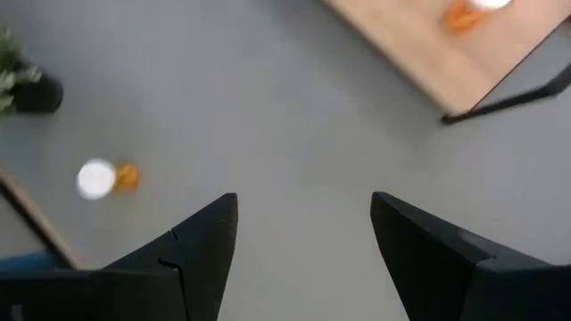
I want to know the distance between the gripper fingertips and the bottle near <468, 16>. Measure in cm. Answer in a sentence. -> The bottle near <468, 16> sits 33.8 centimeters from the gripper's fingertips.
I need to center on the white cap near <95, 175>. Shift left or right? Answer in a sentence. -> To line up with the white cap near <95, 175>, the gripper must shift left.
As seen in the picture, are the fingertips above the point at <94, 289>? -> Yes.
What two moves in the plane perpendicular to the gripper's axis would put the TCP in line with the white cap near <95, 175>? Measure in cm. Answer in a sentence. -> To center the white cap near <95, 175> on the tool axis, the gripper moves 24.7 centimeters to the left and 9.0 centimeters down.
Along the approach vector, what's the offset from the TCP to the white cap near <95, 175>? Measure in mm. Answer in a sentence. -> Along the gripper's pointing direction, the white cap near <95, 175> lies ahead of the fingertips by 237 millimeters.
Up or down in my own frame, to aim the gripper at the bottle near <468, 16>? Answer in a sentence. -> In the tool frame, the vertical direction toward the bottle near <468, 16> is up.
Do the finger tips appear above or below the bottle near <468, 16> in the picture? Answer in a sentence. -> In the picture, the finger tips are below the bottle near <468, 16>.
